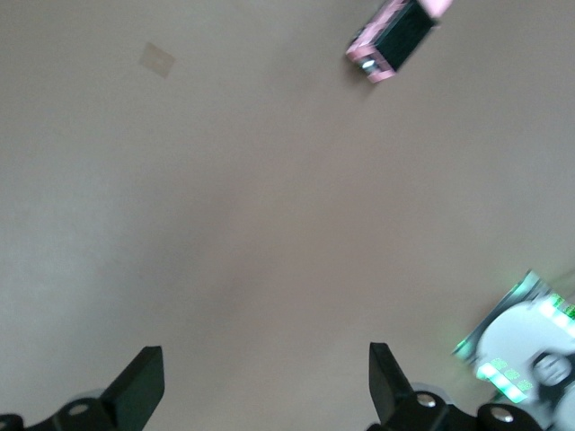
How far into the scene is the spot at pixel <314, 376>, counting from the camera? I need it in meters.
I'd estimate 0.557 m.
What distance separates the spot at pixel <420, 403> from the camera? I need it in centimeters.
10.2 cm from the camera.
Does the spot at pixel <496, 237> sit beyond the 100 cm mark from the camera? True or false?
False
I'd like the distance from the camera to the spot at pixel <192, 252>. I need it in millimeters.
The spot at pixel <192, 252> sits about 438 mm away.
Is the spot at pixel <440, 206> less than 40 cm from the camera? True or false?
False
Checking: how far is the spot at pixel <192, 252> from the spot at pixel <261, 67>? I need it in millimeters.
235 mm
